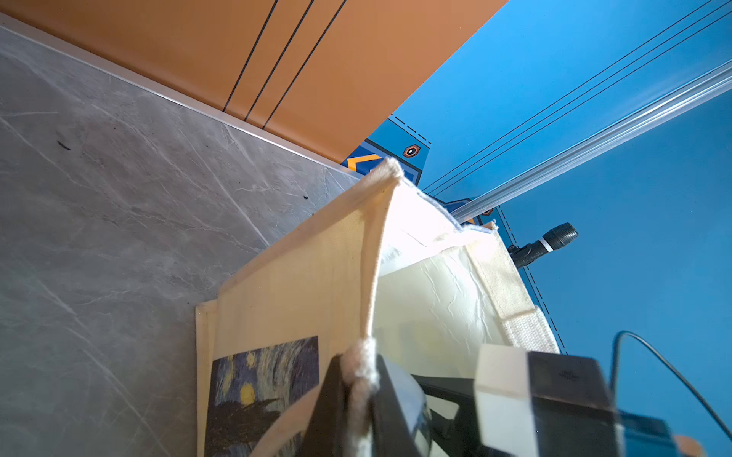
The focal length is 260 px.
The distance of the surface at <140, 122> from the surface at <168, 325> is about 0.251 metres.
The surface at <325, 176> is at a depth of 0.546 metres.
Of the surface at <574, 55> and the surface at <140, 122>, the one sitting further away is the surface at <574, 55>.
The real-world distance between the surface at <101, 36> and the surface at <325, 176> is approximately 0.367 metres.
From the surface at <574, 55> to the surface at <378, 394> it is 0.731 metres.
